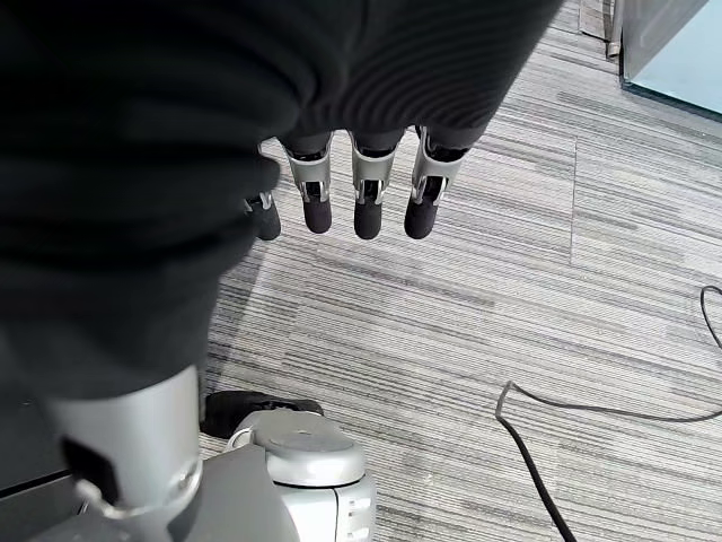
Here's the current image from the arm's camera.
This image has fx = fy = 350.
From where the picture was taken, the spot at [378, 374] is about 556 mm away.
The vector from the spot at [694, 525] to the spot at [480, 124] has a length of 775 mm.
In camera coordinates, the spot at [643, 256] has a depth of 656 mm.
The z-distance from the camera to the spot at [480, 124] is 91 mm.
